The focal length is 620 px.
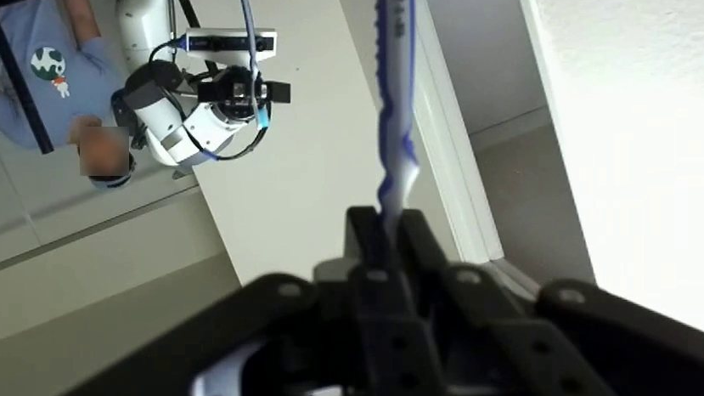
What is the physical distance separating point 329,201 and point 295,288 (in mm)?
2618

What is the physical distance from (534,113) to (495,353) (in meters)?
3.348

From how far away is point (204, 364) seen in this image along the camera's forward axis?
0.096 meters

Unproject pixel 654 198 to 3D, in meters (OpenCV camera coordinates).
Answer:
(0.525, -0.001, 1.165)

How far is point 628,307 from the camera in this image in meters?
0.124

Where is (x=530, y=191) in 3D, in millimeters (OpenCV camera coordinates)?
(875, -34, 3224)

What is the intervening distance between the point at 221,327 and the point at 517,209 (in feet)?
10.709

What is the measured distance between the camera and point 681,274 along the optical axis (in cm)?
118.0

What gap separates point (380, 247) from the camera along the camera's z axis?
14.5 centimetres

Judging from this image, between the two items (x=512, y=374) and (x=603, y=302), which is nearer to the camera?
(x=512, y=374)

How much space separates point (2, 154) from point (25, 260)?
68.9 cm

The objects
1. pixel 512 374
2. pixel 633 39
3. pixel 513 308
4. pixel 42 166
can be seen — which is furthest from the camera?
pixel 42 166

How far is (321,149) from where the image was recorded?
265.3 cm

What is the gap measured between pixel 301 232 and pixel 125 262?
5.338 ft

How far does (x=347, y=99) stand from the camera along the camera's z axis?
260.3cm

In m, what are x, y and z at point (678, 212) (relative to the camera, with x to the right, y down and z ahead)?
(0.550, 0.024, 1.135)

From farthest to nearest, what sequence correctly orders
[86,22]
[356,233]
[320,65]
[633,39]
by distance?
[320,65]
[86,22]
[633,39]
[356,233]

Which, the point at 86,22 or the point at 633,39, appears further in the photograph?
the point at 86,22

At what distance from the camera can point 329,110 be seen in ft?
8.542

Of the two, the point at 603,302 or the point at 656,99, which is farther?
the point at 656,99

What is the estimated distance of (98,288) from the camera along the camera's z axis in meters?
3.841

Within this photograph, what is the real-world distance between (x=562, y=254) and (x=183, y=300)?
6.864 feet

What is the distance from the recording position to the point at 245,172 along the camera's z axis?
8.600 ft
